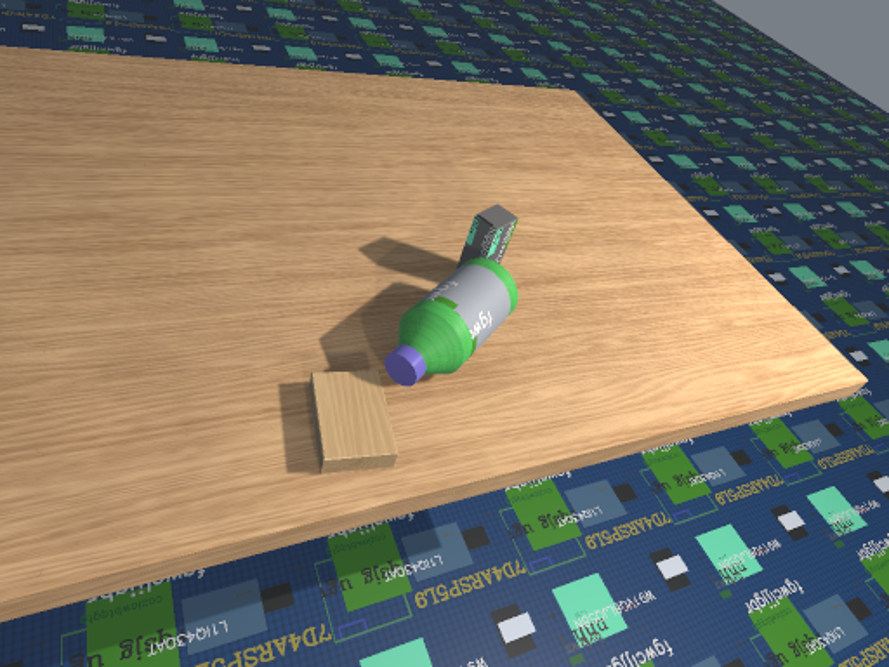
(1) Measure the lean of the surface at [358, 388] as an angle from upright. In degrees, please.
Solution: Around 90 degrees
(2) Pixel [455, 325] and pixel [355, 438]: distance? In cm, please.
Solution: Around 11.6 centimetres
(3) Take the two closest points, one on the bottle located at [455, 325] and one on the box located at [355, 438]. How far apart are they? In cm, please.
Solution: Around 0.6 centimetres
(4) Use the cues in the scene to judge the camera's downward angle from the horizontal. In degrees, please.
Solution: Around 44 degrees
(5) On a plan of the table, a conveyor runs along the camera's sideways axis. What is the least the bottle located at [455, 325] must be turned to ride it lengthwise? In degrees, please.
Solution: Around 57 degrees
